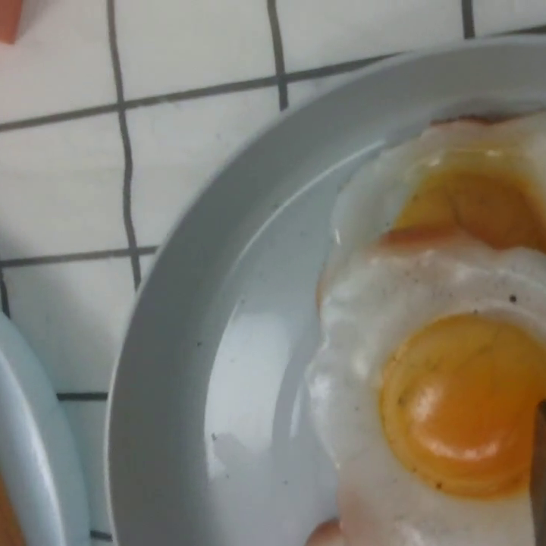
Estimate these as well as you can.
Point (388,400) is 0.018 m above the work surface.
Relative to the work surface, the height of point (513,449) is 0.019 m.
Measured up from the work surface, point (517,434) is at 0.020 m.
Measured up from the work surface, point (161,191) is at 0.000 m.
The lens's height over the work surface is 0.163 m.
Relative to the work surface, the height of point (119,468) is 0.018 m.
